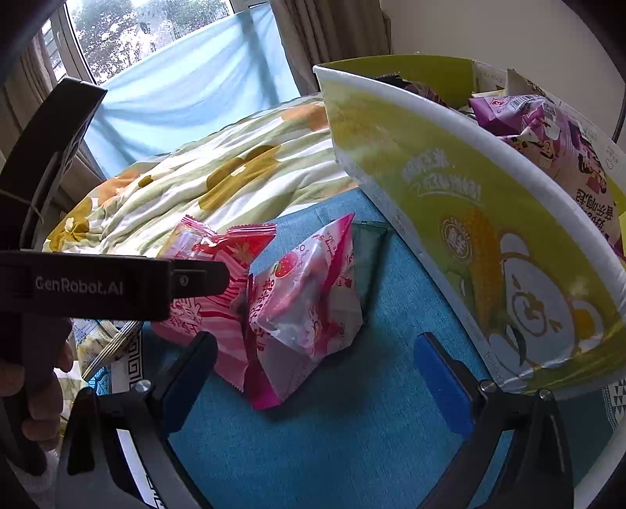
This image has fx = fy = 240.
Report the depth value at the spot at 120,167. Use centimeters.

That's 92.0 cm.

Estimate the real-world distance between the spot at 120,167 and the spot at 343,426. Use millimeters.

approx 1493 mm

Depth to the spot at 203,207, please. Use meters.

About 0.542 m.

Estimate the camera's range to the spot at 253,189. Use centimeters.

Roughly 50.2 cm from the viewpoint.

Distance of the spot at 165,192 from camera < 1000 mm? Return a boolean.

true

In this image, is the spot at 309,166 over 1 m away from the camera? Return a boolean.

false

